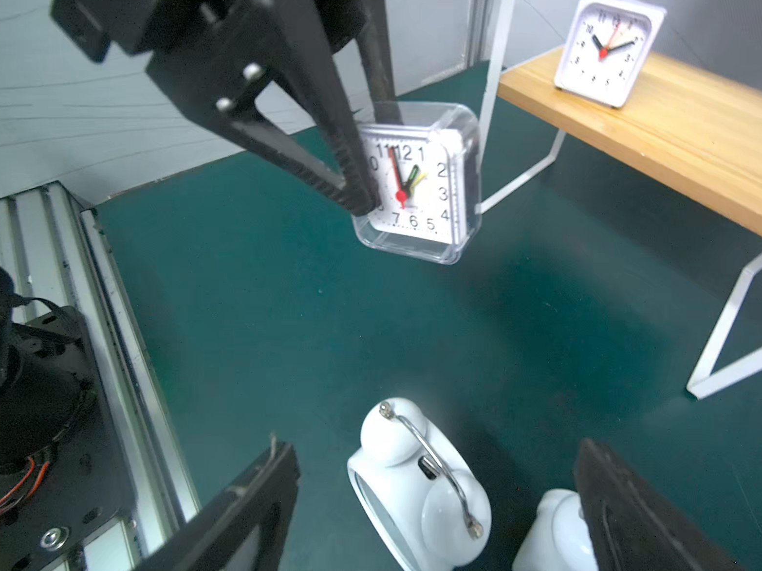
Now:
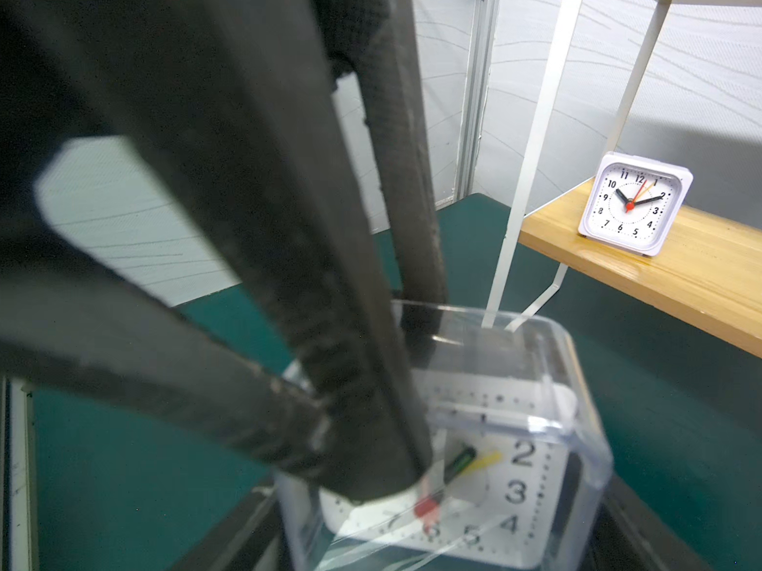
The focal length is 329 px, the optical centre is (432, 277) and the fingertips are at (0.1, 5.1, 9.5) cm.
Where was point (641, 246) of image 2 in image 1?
[611, 97]
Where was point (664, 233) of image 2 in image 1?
[631, 82]
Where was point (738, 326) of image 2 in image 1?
[671, 166]
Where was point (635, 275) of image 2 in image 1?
[601, 126]
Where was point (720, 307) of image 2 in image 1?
[663, 151]
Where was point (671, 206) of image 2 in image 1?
[641, 52]
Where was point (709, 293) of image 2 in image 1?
[660, 141]
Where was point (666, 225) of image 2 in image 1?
[633, 73]
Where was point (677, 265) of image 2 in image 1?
[642, 117]
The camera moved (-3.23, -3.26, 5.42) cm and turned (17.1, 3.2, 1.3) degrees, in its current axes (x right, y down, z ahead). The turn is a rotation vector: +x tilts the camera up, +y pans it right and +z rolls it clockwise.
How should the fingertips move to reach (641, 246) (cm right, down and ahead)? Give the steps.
Same point in image 1: (611, 97)
Lens distortion: small
Corrected for the turn = (611, 97) rotated by (-17.1, -3.2, -1.3) degrees = (568, 209)
Parallax in x = 568 - 641 = -73 px
Pixels from centre = 568 - 432 = 136 px
Depth = (focal length × move right - pixels from centre × move ahead) / parallax = (329 × (-3.23) - 136 × 5.42) / (-73) = (-1062.67 - 737.12) / (-73) = -1799.79 / (-73) = 24.7 cm
Right of the camera = (x - centre x) × depth / focal length = (641 - 432) × 24.7 / 329 = 15.7 cm
Down from the camera = (y - centre y) × depth / focal length = (246 - 277) × 24.7 / 329 = -2.3 cm
Offset = (right, down, depth) - fingertips = (15.7, -2.3, 24.7) - (0.1, 5.1, 9.5) = (15.6, -7.4, 15.2) cm
Would the fingertips close on that exact spot? no
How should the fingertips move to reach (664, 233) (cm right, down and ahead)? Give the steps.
Same point in image 1: (631, 82)
Lens distortion: small
Corrected for the turn = (631, 82) rotated by (-17.1, -3.2, -1.3) degrees = (583, 198)
Parallax in x = 583 - 664 = -81 px
Pixels from centre = 583 - 432 = 151 px
Depth = (focal length × move right - pixels from centre × move ahead) / parallax = (329 × (-3.23) - 151 × 5.42) / (-81) = (-1062.67 - 818.42) / (-81) = -1881.09 / (-81) = 23.2 cm
Right of the camera ≈ 16.3 cm
Down from the camera ≈ -2.9 cm
Offset = (right, down, depth) - fingertips = (16.3, -2.9, 23.2) - (0.1, 5.1, 9.5) = (16.2, -8.0, 13.7) cm
Would the fingertips close on that exact spot? no
